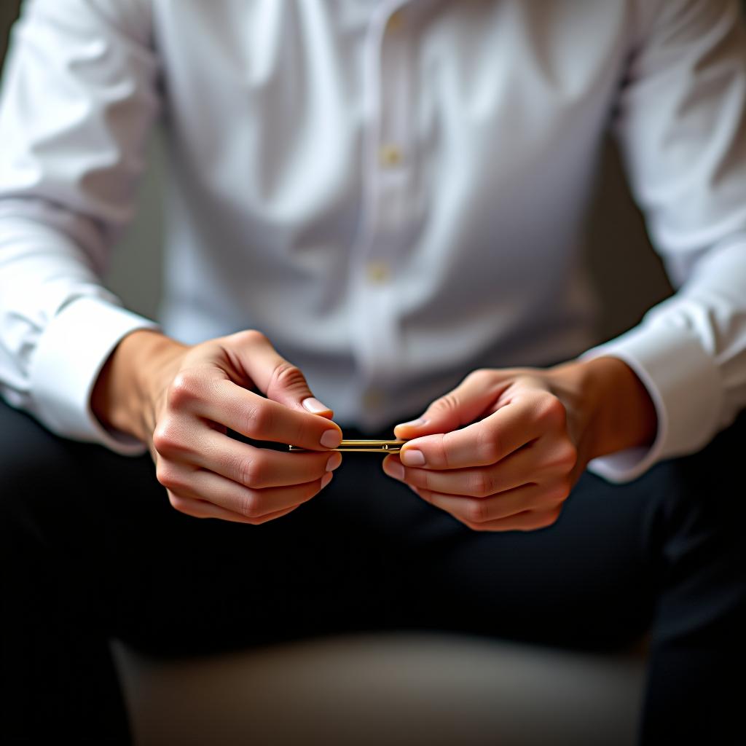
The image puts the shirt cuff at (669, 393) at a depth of seventy-two centimetres.
